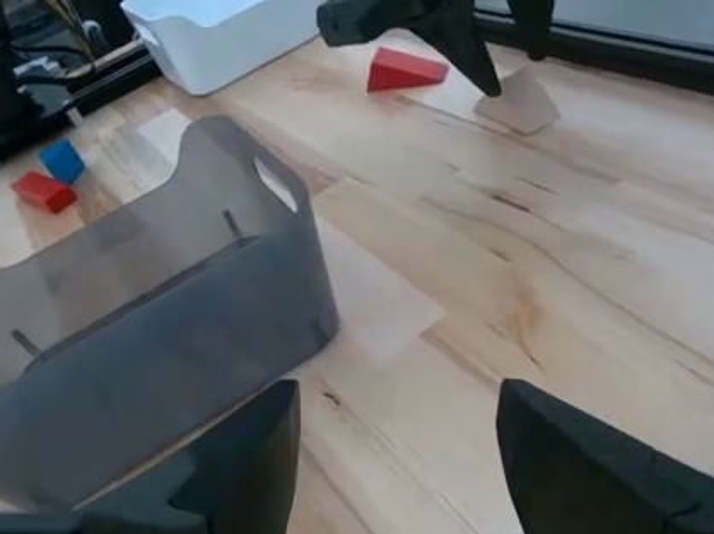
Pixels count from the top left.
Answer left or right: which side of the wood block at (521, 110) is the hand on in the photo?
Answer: left
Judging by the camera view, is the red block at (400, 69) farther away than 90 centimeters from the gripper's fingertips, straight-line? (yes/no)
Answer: no
